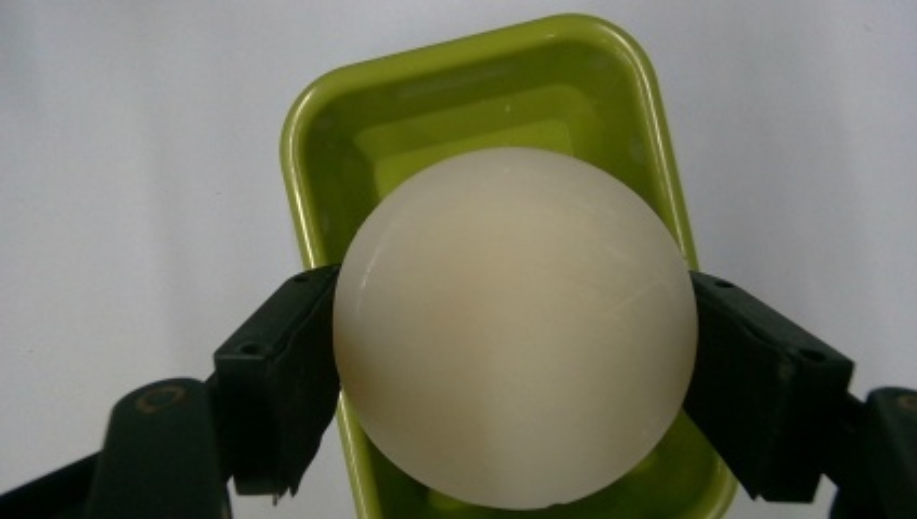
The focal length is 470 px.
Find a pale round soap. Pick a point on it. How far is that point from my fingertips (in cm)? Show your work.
Where the fingertips would meet: at (494, 286), depth ~ 11.2 cm
Pale round soap: at (517, 314), depth ~ 7.4 cm
Ahead = object depth - fingertip depth = 7.4 - 11.2 = -3.8 cm
Right of the fingertips ~ 0.1 cm
Down from the fingertips ~ 0.2 cm
Straight-line distance = sqrt(ahead**2 + right**2 + down**2) = sqrt((-3.8)**2 + 0.1**2 + 0.2**2) = 3.8 cm
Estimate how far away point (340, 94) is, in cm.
11.4
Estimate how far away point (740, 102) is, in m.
0.14
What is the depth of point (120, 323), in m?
0.15
